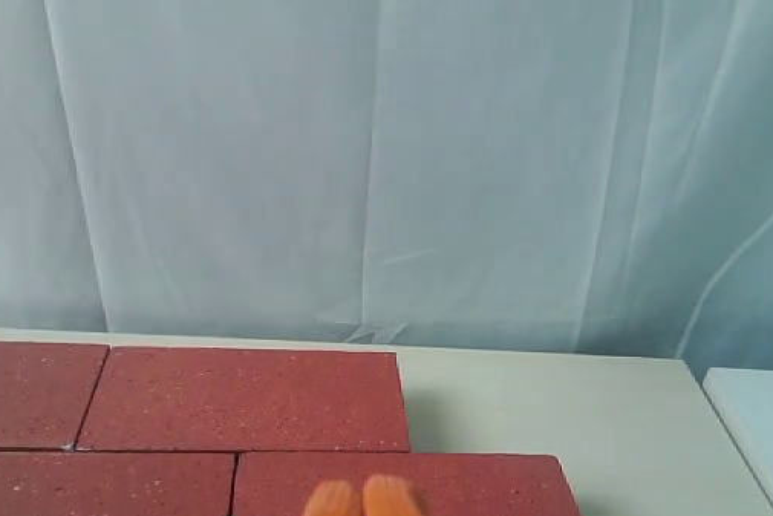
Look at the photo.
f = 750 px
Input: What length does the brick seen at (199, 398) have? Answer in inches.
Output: about 9.2 inches
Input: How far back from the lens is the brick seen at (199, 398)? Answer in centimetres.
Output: about 58.4 centimetres
